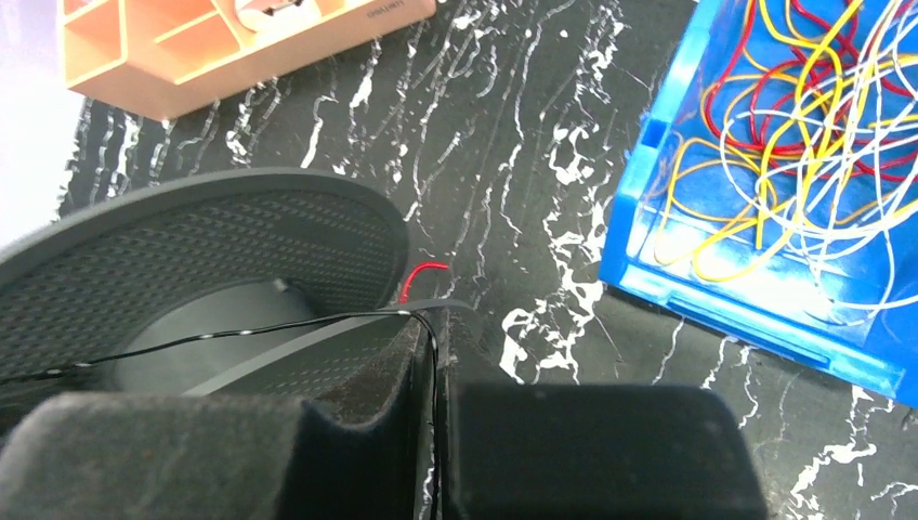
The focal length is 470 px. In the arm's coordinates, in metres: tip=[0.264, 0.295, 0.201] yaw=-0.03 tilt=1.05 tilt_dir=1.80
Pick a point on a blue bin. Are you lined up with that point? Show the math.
Blue bin: at (846, 347)
Where the gripper would land if it went straight down: (554, 321)
Offset right in the picture ≈ 0.146 m
Offset up in the picture ≈ -0.013 m
Picture right, in the arm's axes = (cos(yaw), sin(yaw)) = (cos(-0.03), sin(-0.03)) = (1.000, -0.030)
Picture up, in the arm's axes = (-sin(yaw), cos(yaw)) = (0.030, 1.000)
Move = offset right * picture right + offset up * picture up = 0.146 * (1.000, -0.030) + (-0.013) * (0.030, 1.000) = (0.146, -0.017) m
Goal = tip + move = (0.264, 0.295) + (0.146, -0.017) = (0.410, 0.278) m
Length of the move = sqrt(0.146^2 + (-0.017)^2) = 0.147 m
Lined up (within 0.02 m)? 0.147 >= 0.02, so no
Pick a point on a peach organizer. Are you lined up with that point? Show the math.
Peach organizer: at (160, 54)
Where the gripper would land if it went straight down: (554, 321)
Offset right in the picture ≈ -0.324 m
Offset up in the picture ≈ 0.235 m
Picture right, in the arm's axes = (cos(yaw), sin(yaw)) = (cos(-0.03), sin(-0.03)) = (1.000, -0.030)
Picture up, in the arm's axes = (-sin(yaw), cos(yaw)) = (0.030, 1.000)
Move = offset right * picture right + offset up * picture up = -0.324 * (1.000, -0.030) + 0.235 * (0.030, 1.000) = (-0.317, 0.245) m
Goal = tip + move = (0.264, 0.295) + (-0.317, 0.245) = (-0.053, 0.540) m
Length of the move = sqrt((-0.317)^2 + 0.245^2) = 0.401 m
Lined up (within 0.02 m)? 0.401 >= 0.02, so no
